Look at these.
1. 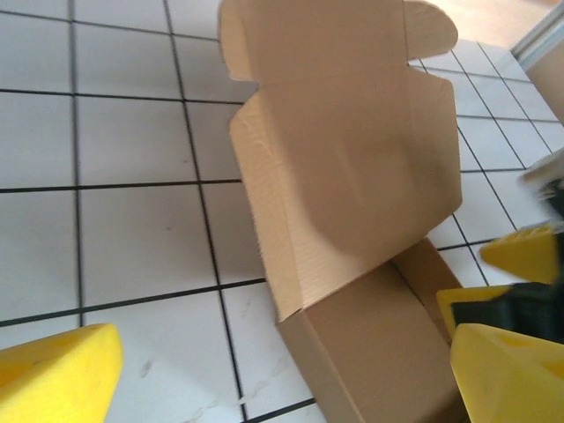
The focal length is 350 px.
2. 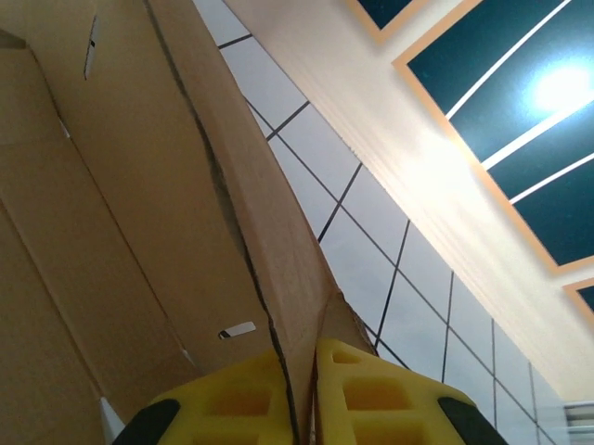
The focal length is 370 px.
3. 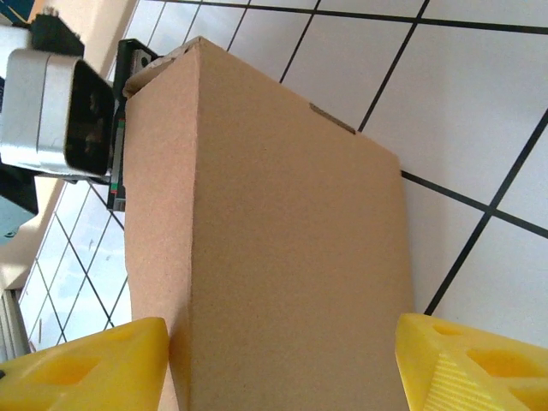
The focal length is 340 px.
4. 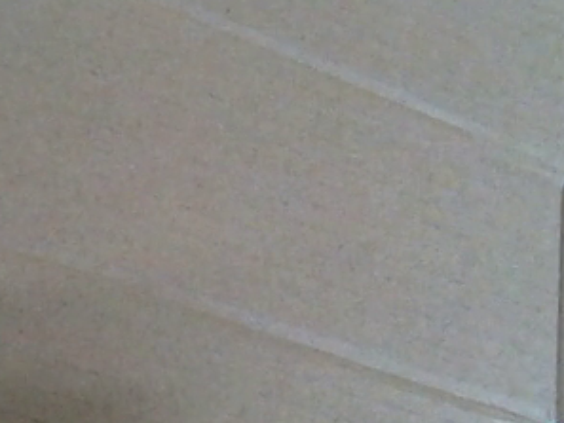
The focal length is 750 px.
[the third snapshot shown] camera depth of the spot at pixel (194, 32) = 41.8 cm
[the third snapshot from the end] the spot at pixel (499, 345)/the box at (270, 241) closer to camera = the box at (270, 241)
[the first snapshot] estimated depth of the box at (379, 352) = 30.6 cm
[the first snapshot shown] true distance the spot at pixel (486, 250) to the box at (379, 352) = 12.9 cm
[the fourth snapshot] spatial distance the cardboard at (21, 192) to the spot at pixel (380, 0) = 8.0 cm
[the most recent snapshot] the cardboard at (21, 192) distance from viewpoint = 10.1 cm
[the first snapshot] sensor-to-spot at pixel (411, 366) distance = 31.0 cm
